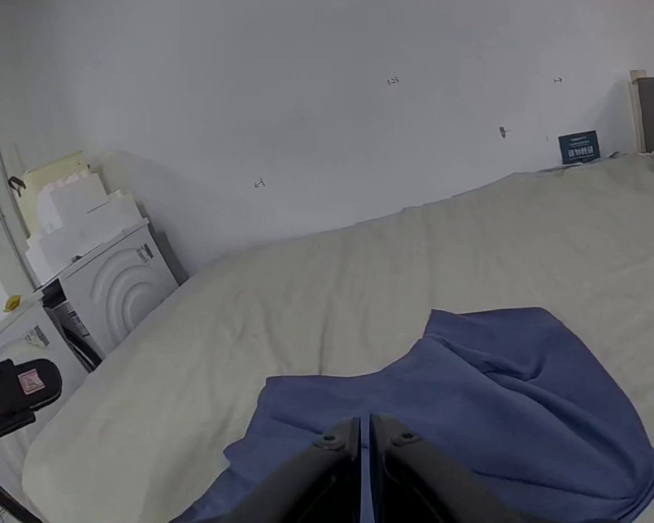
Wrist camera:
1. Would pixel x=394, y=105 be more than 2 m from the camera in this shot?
No
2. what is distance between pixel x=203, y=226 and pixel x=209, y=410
113.4 cm
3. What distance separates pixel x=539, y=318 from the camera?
38.7 cm
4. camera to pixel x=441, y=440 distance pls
29.6 cm
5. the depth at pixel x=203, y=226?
148.3 cm
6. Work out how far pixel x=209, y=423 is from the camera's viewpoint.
47.7 cm
